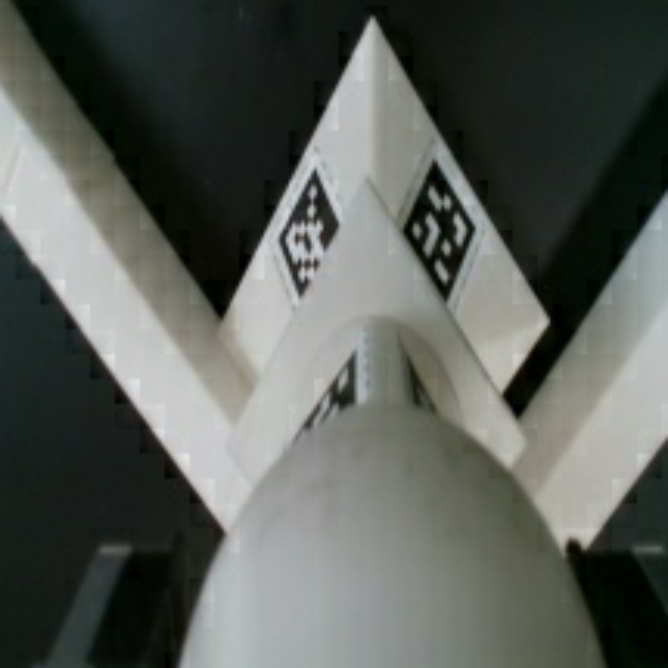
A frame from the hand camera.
Q: Say which is more distant from the camera: the spot at x=607, y=91 or the spot at x=358, y=243.
A: the spot at x=607, y=91
Q: Relative to the camera, is the spot at x=38, y=455 nearer than the spot at x=237, y=116? Return a boolean.
A: false
Q: How far is it from the spot at x=358, y=243 over to the spot at x=38, y=455? I need it in centimetres.
A: approximately 17.2 centimeters
Q: In this image, which is closer: the spot at x=85, y=504 or the spot at x=163, y=73?
A: the spot at x=163, y=73
Q: Could you estimate how far the spot at x=327, y=368 is from the camera? I need it in centimetres.
A: approximately 13.2 centimeters
Q: Distance, the spot at x=163, y=73 to the spot at x=327, y=368? I need it in centimetres.
A: approximately 10.1 centimeters
